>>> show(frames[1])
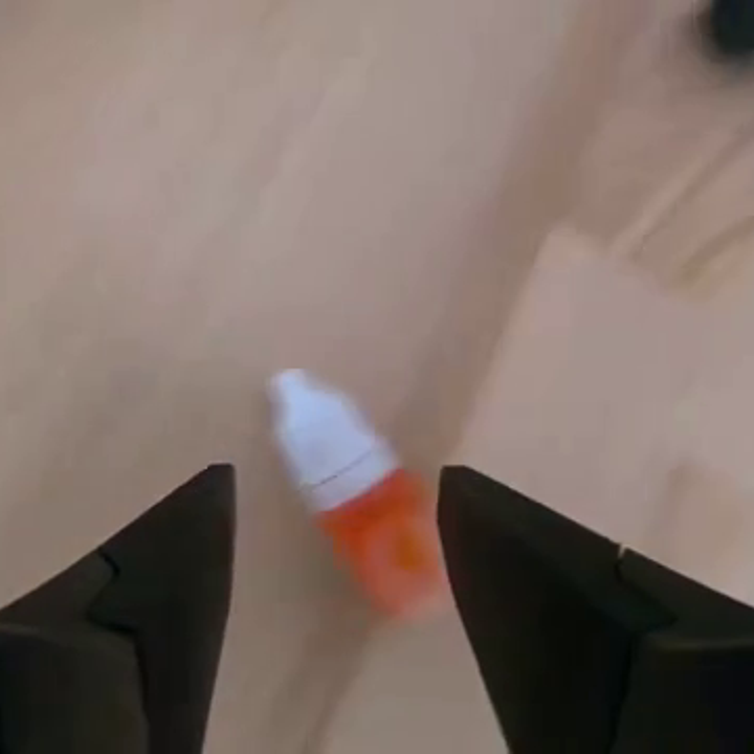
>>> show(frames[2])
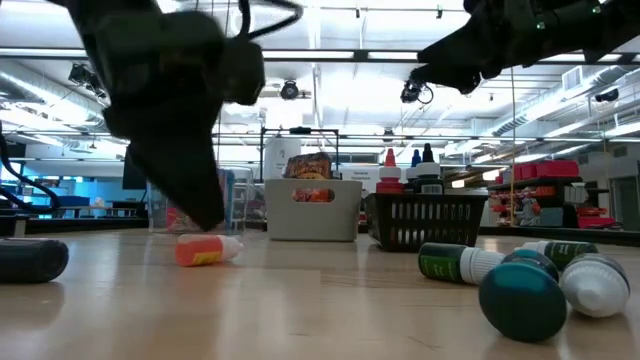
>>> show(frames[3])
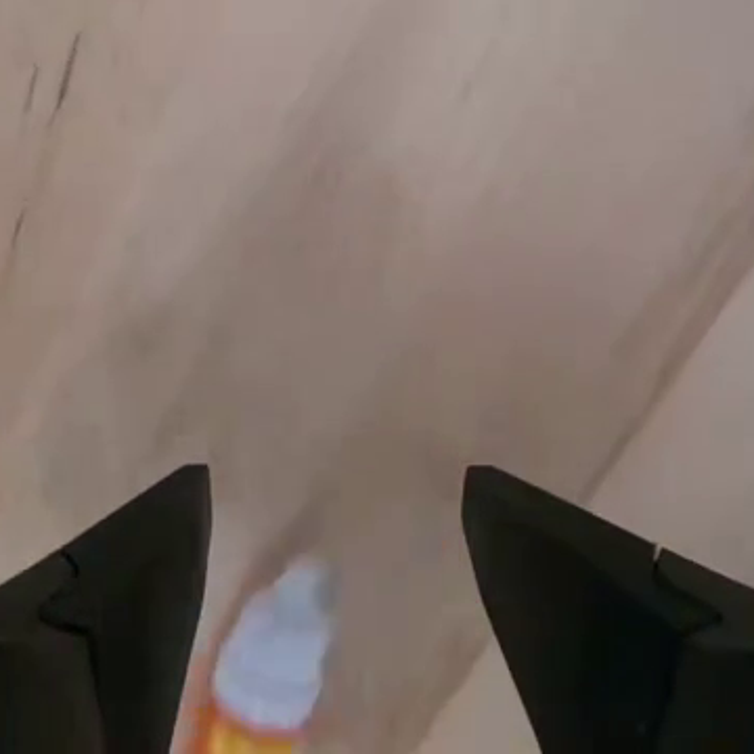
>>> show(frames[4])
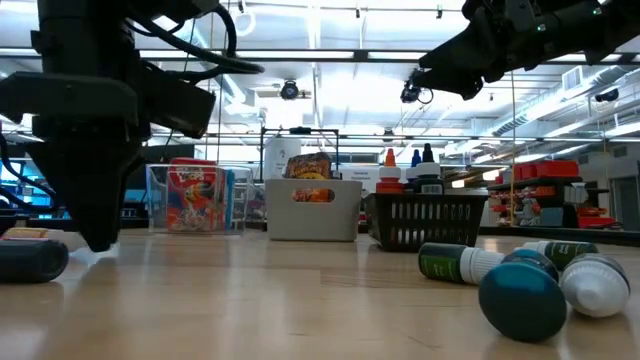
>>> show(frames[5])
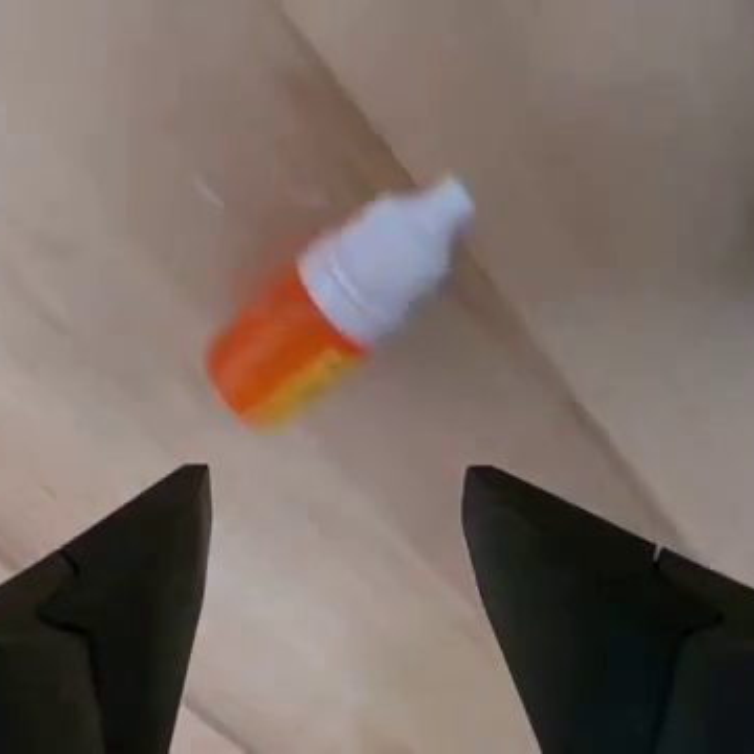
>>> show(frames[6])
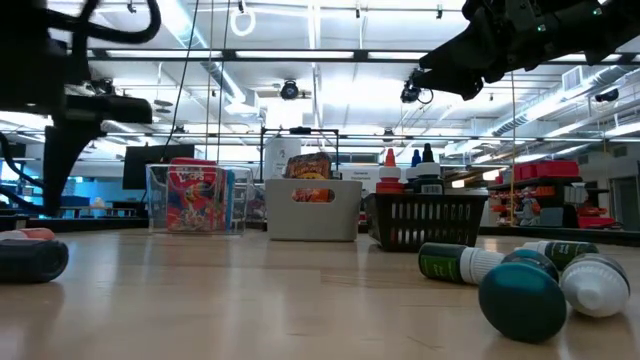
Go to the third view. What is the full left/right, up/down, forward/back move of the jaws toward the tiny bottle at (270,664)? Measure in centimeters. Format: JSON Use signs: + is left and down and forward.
{"left_cm": 1.2, "down_cm": 3.8, "forward_cm": 0.5}

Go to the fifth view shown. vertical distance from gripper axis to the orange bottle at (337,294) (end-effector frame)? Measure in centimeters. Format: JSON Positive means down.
{"down_cm": -3.2}

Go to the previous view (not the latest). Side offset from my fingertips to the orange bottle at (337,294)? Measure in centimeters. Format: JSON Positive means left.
{"left_cm": 0.1}

